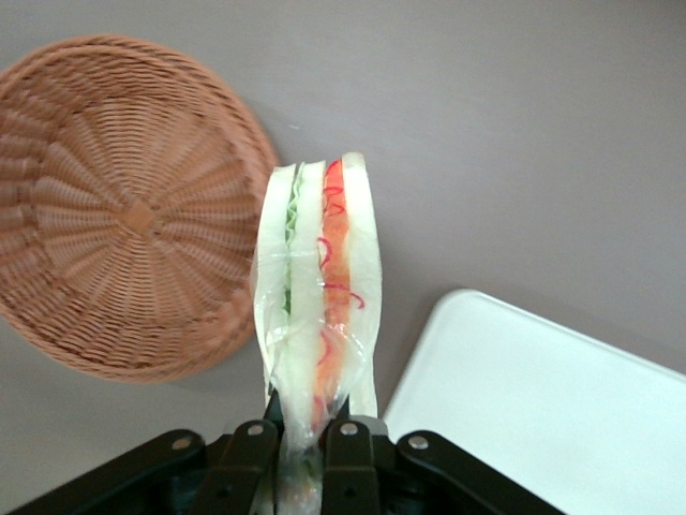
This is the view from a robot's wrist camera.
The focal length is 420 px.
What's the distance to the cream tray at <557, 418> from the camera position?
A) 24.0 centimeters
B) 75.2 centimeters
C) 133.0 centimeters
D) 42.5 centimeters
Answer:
D
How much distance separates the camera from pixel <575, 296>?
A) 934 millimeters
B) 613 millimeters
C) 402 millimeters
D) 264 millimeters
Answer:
C
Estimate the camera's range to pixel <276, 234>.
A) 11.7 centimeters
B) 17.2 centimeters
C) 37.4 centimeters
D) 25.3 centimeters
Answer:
B
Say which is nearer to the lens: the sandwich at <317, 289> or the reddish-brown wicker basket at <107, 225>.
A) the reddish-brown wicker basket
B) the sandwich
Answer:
B
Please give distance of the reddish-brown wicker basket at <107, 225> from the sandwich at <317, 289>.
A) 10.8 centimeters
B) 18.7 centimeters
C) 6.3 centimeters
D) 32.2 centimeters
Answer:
D
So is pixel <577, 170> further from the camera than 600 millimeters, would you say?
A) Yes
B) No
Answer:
B
